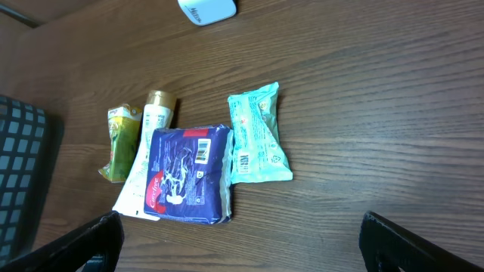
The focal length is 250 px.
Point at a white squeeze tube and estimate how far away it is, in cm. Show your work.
Position in the image: (162, 100)
Opposite edges: (135, 217), (153, 90)
Size in pixels = √((153 - 135)² + (217 - 90)²) = 128 px
Real size ≈ 20.8 cm
Distance from the camera = focal length · real size / size in pixels = 250 · 20.8 / 128 = 40.6 cm
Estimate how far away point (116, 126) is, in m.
0.416
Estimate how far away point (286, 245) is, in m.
0.307
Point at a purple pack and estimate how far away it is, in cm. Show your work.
Position in the image: (187, 197)
Opposite edges: (187, 222), (189, 129)
Size in pixels = √((189 - 187)² + (222 - 129)²) = 93 px
Real size ≈ 12.1 cm
Distance from the camera = focal length · real size / size in pixels = 250 · 12.1 / 93 = 32.5 cm
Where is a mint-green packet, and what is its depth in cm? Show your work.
Position in the image: (261, 165)
Opposite edges: (255, 90), (262, 181)
Size in pixels = √((262 - 255)² + (181 - 90)²) = 91 px
Real size ≈ 12.2 cm
Distance from the camera = focal length · real size / size in pixels = 250 · 12.2 / 91 = 33.5 cm
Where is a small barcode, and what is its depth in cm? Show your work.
Position in the image: (204, 142)
Opposite edges: (201, 163), (204, 139)
Size in pixels = √((204 - 201)² + (163 - 139)²) = 24 px
Real size ≈ 3.2 cm
Distance from the camera = focal length · real size / size in pixels = 250 · 3.2 / 24 = 33.3 cm
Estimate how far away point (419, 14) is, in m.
0.291
